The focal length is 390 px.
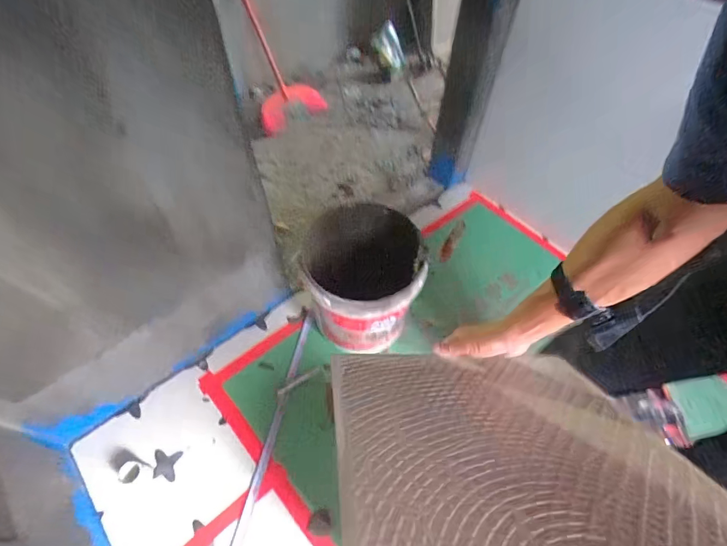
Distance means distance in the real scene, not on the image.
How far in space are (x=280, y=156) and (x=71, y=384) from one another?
967 mm

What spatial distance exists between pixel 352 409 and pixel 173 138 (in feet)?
1.90

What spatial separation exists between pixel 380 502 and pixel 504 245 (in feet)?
3.70

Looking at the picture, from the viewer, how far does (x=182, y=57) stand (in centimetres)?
57.3

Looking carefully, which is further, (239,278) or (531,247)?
(531,247)

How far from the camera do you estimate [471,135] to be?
4.752 ft

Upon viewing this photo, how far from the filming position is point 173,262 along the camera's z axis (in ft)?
2.97

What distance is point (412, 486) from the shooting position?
38.3cm

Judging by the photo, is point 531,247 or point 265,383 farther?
point 531,247

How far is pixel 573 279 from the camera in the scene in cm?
49.3

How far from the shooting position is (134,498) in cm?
94.9

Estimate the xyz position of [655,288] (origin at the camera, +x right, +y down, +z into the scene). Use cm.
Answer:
(35.1, 1.9, 46.7)

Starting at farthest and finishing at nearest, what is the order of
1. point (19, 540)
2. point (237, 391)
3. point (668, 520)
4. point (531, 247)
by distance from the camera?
1. point (531, 247)
2. point (237, 391)
3. point (19, 540)
4. point (668, 520)

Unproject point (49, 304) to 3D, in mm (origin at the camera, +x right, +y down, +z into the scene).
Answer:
(-616, 62, 761)

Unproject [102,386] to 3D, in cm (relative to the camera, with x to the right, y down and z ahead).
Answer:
(-65.1, 28.2, 96.8)

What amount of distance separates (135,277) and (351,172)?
91.1 centimetres

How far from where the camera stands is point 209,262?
3.199 feet

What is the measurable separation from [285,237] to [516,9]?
0.98 meters

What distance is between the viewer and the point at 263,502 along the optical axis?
3.161ft

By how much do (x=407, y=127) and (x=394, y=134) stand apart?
2.70 inches

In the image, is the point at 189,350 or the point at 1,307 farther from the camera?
the point at 189,350

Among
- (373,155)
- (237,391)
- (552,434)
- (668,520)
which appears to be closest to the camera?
(668,520)

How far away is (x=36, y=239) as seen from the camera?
672 millimetres
